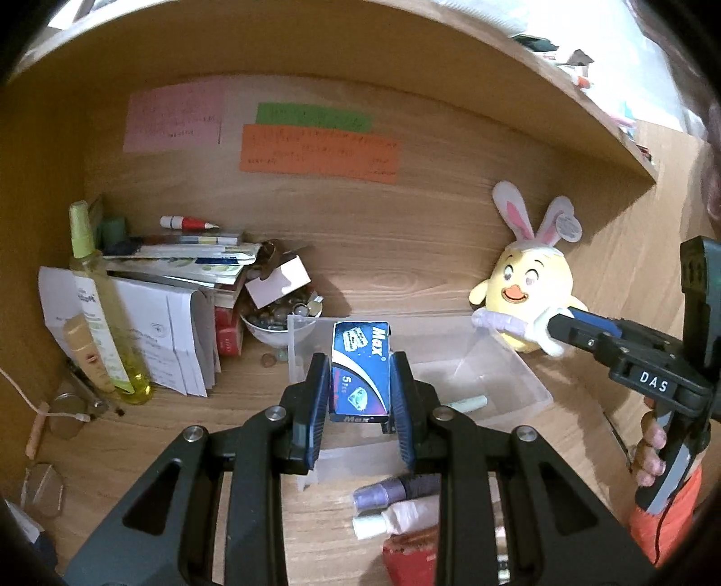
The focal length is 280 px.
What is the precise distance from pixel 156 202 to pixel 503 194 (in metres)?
0.513

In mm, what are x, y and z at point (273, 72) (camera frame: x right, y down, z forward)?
(-102, -258, 239)

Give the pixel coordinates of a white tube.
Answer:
(397, 516)

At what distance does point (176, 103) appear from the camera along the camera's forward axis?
0.227 metres

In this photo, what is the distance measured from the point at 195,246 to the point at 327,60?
0.779ft

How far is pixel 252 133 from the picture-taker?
0.281 metres

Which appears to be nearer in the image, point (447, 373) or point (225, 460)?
point (225, 460)

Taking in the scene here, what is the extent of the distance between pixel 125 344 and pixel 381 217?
35.8 cm

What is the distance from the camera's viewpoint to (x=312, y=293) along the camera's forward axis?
36.2 cm

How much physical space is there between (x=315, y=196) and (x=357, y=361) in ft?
0.899

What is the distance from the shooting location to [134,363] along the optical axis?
0.217 metres

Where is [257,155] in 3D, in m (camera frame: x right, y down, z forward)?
(-0.126, -0.168, 0.297)

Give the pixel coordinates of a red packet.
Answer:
(410,555)

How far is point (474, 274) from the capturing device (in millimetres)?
470

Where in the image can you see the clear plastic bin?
(509, 374)

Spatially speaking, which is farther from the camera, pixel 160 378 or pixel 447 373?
pixel 447 373

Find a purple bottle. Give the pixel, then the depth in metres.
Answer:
[397,489], 0.186 metres

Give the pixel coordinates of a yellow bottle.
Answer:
(108,316)

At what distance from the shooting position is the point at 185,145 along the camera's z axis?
261mm

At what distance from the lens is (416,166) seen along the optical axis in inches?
13.82

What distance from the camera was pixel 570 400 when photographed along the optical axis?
0.313 metres

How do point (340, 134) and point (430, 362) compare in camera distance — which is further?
point (430, 362)
